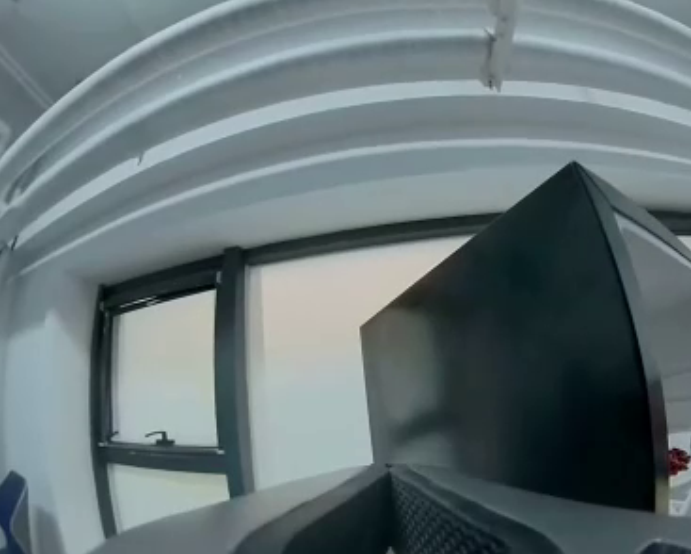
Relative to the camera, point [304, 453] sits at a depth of 93.3 cm.
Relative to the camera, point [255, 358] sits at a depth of 111.4 cm.
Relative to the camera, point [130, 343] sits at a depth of 128.6 cm.
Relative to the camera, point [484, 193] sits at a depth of 98.9 cm.
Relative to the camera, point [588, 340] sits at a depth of 9.8 cm.
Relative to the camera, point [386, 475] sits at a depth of 8.8 cm.
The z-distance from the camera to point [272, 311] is 117.6 cm.
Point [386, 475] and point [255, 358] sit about 112.5 cm from each other.
